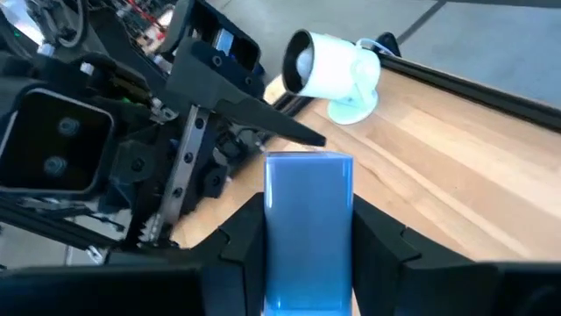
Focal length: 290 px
Tell me if the block at column 308, row 202 is beyond 10 centimetres from the camera. -> no
Tell me if the surface at column 239, row 202 is beyond 30 centimetres from the camera. -> yes
Tell me if the surface at column 371, row 183 is beyond 30 centimetres from the camera. -> yes
Tell me if the surface at column 474, row 146 is beyond 30 centimetres from the camera. -> yes
Tell me if the surface at column 314, row 283 is beyond 20 centimetres from the camera. -> no
Tell me if the surface at column 118, row 175 is beyond 6 centimetres from the camera. -> yes
